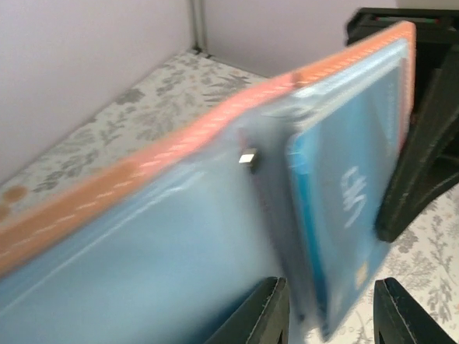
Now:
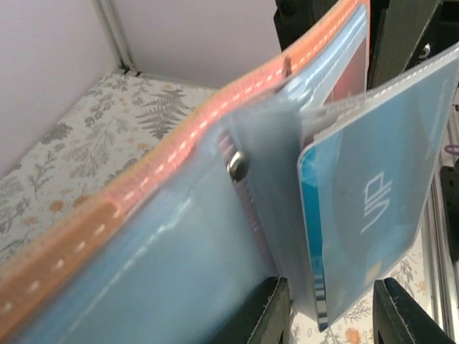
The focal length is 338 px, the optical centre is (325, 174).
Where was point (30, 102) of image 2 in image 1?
[115, 64]
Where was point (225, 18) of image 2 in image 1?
[303, 17]
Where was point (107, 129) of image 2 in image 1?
[176, 101]
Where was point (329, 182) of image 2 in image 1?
moved
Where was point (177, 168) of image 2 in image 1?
moved
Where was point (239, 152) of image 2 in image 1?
moved
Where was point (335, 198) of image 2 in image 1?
moved
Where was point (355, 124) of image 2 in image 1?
moved
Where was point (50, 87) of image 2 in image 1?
[134, 54]
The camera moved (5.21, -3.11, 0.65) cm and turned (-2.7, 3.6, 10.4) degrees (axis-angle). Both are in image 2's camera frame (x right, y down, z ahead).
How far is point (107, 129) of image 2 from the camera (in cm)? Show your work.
In image 1: (176, 101)
Lens distortion: small
Without the rotation = (176, 101) rotated by (2.7, -3.6, -10.4) degrees = (136, 113)
Parallax in x = 136 - 107 = 29 px
Pixels from centre = 136 - 325 = -189 px
Depth = (focal length * move right - pixels from centre * move ahead) / parallax = (338 * 5.21 - (-189) * 0.65) / 29 = (1760.98 - (-122.85)) / 29 = 1883.83 / 29 = 65.0 cm
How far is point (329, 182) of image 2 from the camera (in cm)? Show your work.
In image 1: it moved, so can't triangulate
Estimated depth ≈ 7.5 cm
